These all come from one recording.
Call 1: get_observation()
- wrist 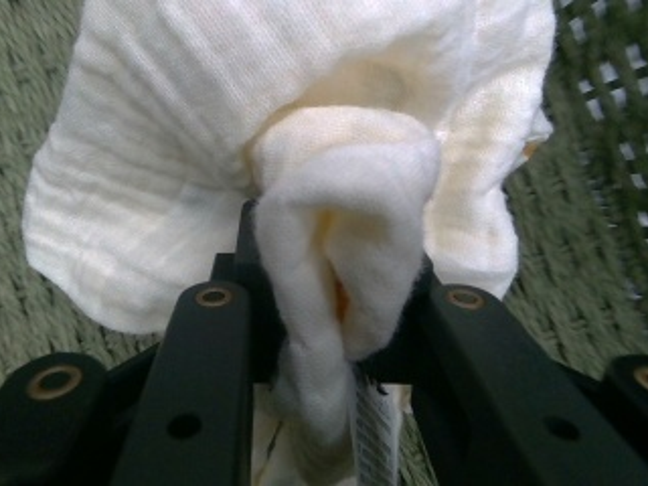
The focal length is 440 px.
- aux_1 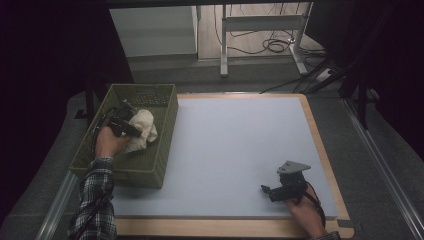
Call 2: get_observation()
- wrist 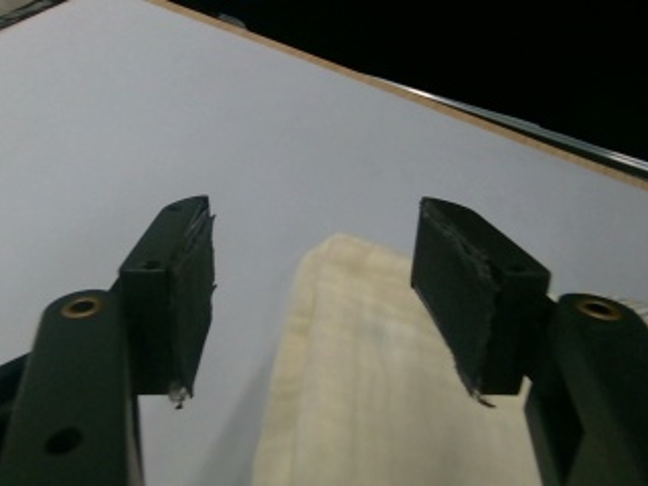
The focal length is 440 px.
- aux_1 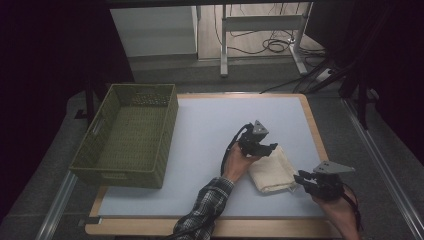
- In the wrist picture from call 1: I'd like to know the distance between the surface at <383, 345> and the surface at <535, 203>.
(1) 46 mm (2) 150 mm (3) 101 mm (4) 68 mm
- 3
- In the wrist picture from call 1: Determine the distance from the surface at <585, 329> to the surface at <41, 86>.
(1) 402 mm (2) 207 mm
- 2
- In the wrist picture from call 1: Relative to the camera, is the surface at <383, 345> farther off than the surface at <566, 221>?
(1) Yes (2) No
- 2
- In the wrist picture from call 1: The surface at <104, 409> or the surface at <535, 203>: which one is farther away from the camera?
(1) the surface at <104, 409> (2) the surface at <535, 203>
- 2
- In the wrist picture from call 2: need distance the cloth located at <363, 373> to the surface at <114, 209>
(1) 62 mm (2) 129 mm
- 2
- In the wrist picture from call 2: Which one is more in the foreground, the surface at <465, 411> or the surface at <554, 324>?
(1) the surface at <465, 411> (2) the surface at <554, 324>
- 2
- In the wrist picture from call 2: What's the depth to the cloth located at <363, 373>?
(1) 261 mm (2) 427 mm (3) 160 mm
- 3
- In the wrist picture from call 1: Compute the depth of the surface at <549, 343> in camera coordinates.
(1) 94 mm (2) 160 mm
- 2
